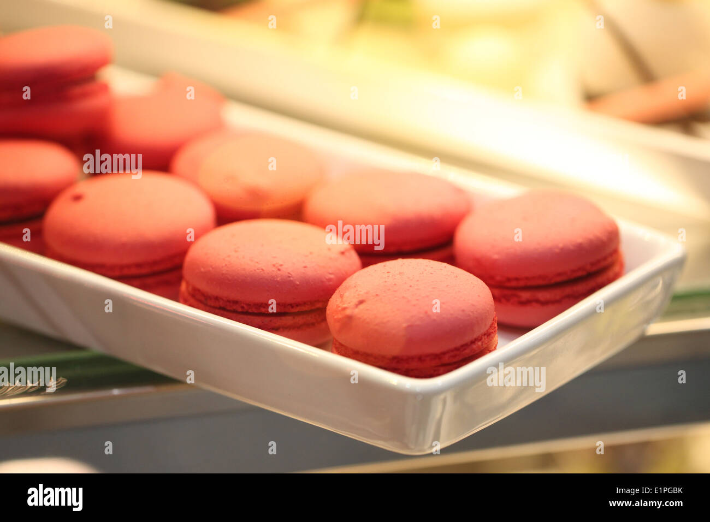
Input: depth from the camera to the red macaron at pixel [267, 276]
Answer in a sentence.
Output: Looking through the camera, the red macaron at pixel [267, 276] is about 291 mm away.
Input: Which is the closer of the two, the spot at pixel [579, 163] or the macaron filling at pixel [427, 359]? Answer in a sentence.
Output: Of the spot at pixel [579, 163] and the macaron filling at pixel [427, 359], the one in front from the camera's view is the macaron filling at pixel [427, 359].
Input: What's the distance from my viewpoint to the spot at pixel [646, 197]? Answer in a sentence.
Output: The depth at the spot at pixel [646, 197] is 383 mm.
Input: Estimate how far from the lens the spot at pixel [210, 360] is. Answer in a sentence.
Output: The spot at pixel [210, 360] appears at a camera distance of 286 mm.
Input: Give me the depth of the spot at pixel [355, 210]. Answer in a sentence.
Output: The spot at pixel [355, 210] sits 321 mm from the camera.
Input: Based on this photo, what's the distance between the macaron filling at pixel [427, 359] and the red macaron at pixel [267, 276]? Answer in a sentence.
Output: As the crow flies, the macaron filling at pixel [427, 359] to the red macaron at pixel [267, 276] is 50 mm.
